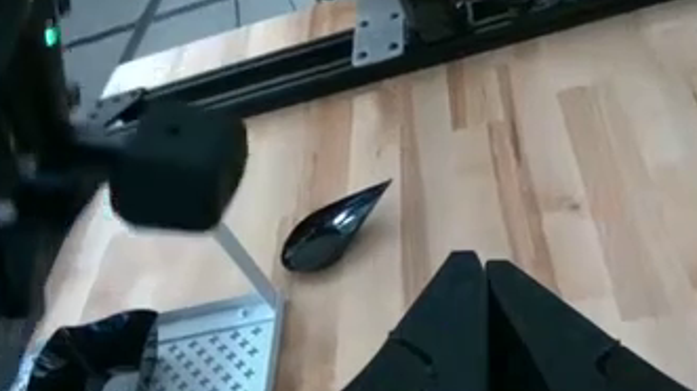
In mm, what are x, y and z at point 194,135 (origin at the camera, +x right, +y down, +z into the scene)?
(-61, -25, 283)

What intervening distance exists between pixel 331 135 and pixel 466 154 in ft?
0.428

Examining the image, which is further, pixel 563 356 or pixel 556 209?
pixel 556 209

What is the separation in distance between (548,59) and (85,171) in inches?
15.61

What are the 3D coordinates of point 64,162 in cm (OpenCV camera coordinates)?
(-10.8, -1.3, 27.4)

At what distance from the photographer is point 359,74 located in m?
0.619

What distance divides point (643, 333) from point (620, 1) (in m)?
0.315

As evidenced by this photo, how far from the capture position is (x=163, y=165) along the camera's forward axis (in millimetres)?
268

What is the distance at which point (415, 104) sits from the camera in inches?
22.67

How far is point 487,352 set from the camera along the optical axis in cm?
7.4

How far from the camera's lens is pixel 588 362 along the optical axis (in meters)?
0.069

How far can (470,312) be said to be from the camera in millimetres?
82

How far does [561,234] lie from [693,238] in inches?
3.17

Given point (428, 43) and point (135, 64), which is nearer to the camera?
point (428, 43)

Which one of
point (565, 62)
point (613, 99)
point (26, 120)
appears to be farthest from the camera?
point (565, 62)

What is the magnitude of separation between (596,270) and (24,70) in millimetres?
316

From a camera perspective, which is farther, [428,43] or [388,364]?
[428,43]

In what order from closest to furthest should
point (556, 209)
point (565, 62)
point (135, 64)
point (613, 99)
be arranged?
point (556, 209), point (613, 99), point (565, 62), point (135, 64)

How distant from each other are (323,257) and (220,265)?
3.67 inches

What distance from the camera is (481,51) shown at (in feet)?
1.940

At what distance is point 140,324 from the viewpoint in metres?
0.476

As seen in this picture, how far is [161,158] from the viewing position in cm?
26.9

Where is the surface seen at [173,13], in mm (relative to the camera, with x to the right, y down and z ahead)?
(-661, -703, 2682)
